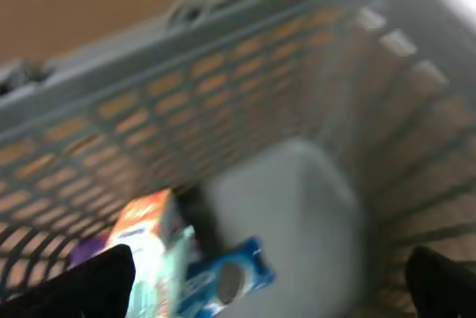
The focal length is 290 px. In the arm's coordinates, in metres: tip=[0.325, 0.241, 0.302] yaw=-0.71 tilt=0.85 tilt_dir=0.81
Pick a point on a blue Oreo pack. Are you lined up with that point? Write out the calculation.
Blue Oreo pack: at (224, 278)
Going straight down, the gripper lands at: (252, 272)
Offset right in the picture ≈ -0.030 m
Offset up in the picture ≈ -0.006 m
Picture right, in the arm's axes = (cos(yaw), sin(yaw)) = (cos(-0.71), sin(-0.71)) = (0.758, -0.652)
Picture up, in the arm's axes = (-sin(yaw), cos(yaw)) = (0.652, 0.758)
Move = offset right · picture right + offset up · picture up = -0.030 · (0.758, -0.652) + (-0.006) · (0.652, 0.758) = (-0.027, 0.015) m
Target = tip + move = (0.325, 0.241) + (-0.027, 0.015) = (0.298, 0.256) m
Length of the move = √((-0.027)² + 0.015²) = 0.031 m
Lined up (within 0.02 m)? 0.031 ≥ 0.02, so no
